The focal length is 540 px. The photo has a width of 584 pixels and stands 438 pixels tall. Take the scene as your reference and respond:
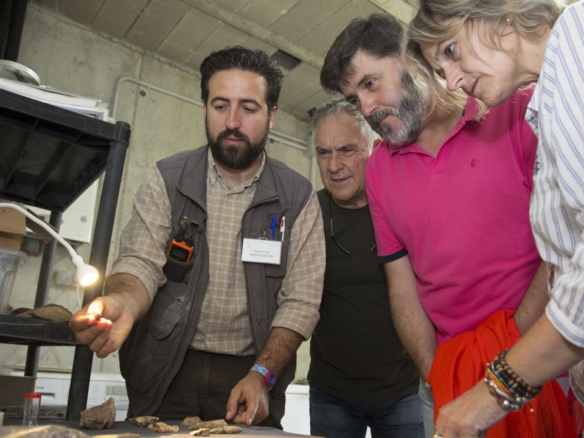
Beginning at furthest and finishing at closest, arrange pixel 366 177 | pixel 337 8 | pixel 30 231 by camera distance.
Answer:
1. pixel 337 8
2. pixel 30 231
3. pixel 366 177

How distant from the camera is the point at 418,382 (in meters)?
2.18

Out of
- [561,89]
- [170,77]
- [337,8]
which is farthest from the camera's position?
[170,77]

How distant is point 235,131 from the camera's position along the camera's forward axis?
6.35 ft

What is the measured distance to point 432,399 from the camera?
60.3 inches

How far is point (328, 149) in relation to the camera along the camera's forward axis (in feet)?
7.50

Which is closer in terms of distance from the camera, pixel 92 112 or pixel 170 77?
pixel 92 112

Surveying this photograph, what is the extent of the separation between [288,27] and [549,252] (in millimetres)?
3631

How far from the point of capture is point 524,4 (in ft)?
3.43

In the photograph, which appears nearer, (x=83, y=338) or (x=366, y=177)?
(x=83, y=338)

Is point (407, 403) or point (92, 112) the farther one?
point (407, 403)

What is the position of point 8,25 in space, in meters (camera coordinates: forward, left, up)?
(3.42, 1.75, 1.20)

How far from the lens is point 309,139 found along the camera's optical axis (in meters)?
5.58

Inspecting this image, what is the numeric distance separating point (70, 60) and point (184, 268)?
10.2ft

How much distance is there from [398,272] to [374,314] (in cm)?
49

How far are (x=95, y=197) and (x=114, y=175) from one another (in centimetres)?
258

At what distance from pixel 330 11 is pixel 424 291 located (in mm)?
2976

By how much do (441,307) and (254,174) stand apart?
85 centimetres

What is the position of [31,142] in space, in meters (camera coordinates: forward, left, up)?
(1.60, 0.75, 0.22)

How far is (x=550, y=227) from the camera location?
865mm

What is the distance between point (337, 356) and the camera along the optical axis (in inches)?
83.1

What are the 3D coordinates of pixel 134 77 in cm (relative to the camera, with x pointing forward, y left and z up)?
(448, 129, 116)

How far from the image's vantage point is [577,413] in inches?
44.0
